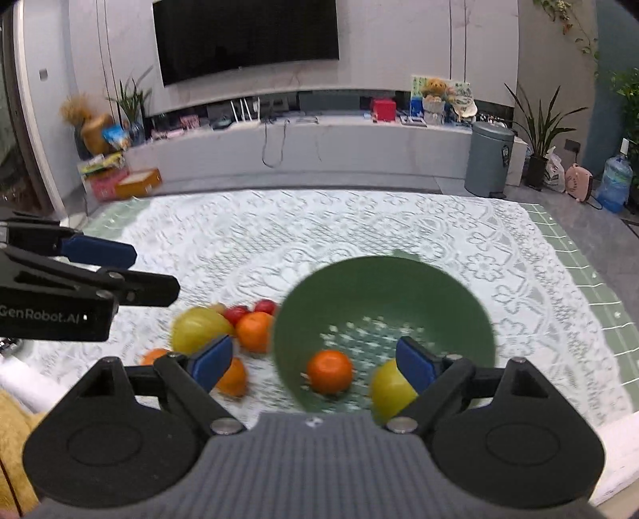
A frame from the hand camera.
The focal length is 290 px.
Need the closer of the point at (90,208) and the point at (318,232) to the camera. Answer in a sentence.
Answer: From the camera's viewpoint, the closer of the point at (90,208) and the point at (318,232) is the point at (318,232).
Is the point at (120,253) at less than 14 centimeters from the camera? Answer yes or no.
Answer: No
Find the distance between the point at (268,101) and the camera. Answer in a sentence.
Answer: The point at (268,101) has a depth from the camera of 173.9 centimeters.
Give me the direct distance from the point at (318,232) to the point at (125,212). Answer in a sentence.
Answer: The segment joining the point at (318,232) and the point at (125,212) has a length of 52.8 centimeters.
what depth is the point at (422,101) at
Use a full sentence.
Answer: The distance between the camera and the point at (422,101) comes out to 156.9 centimeters.
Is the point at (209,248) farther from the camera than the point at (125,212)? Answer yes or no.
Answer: No
